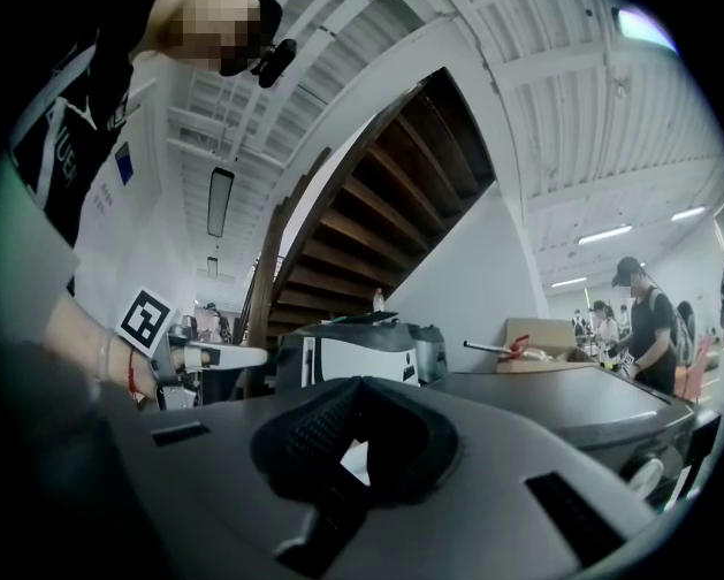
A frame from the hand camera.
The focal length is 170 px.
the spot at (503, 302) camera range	1307 millimeters
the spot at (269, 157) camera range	1140 millimeters
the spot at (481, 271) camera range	1477 millimeters
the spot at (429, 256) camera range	1843 millimeters
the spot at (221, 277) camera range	3977 millimeters
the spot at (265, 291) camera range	1434 millimeters
